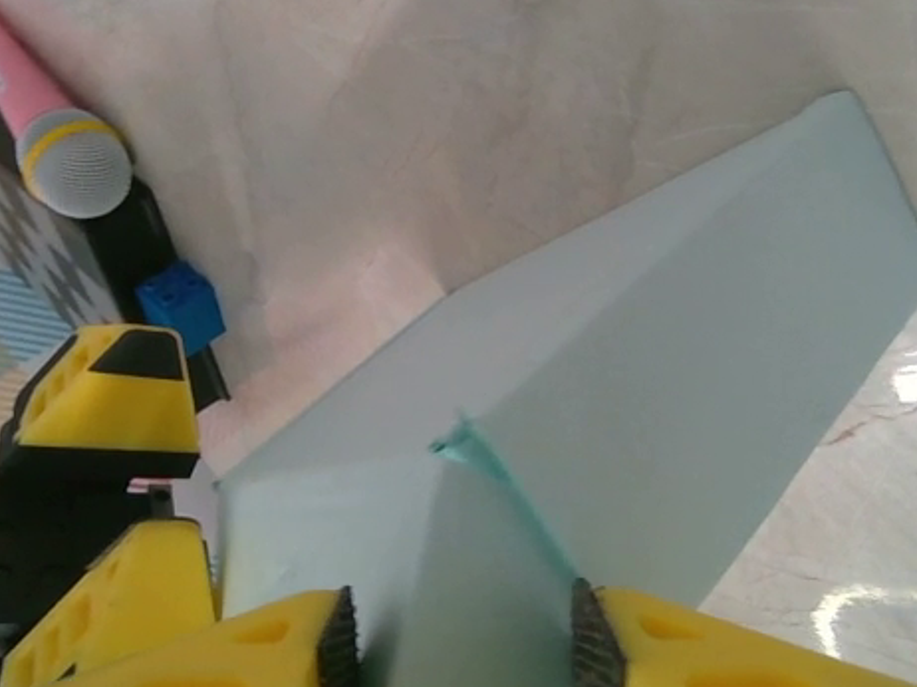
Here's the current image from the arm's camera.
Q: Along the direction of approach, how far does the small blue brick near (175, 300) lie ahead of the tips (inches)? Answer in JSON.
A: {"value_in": 12.9}
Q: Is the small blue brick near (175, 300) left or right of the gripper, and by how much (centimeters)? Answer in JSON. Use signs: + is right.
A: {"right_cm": -15.6}
